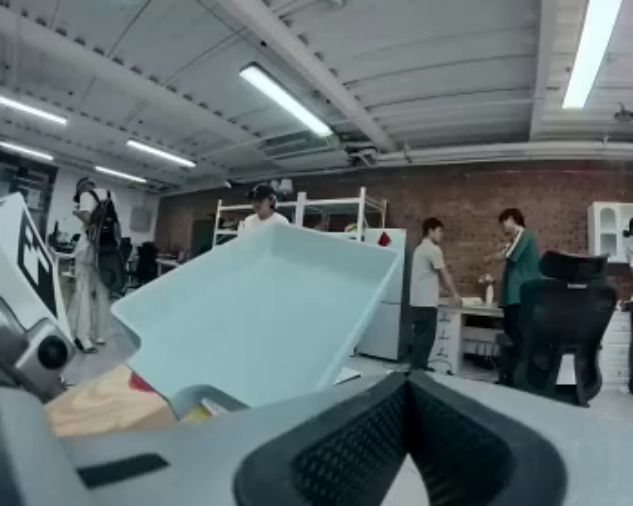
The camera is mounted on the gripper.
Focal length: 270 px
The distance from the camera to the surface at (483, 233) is 2.908 meters.
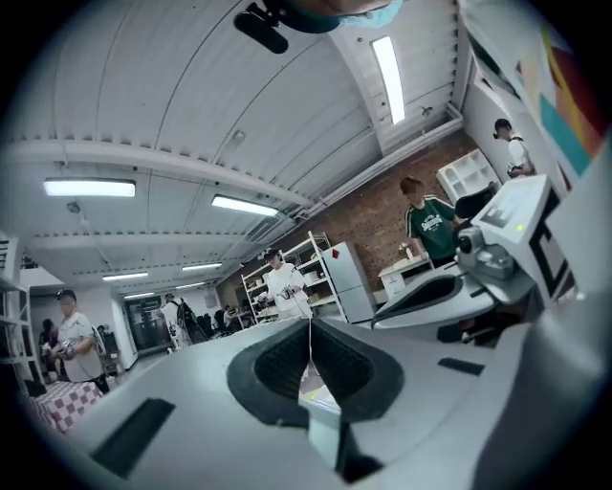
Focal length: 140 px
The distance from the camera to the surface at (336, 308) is 3.206 meters.
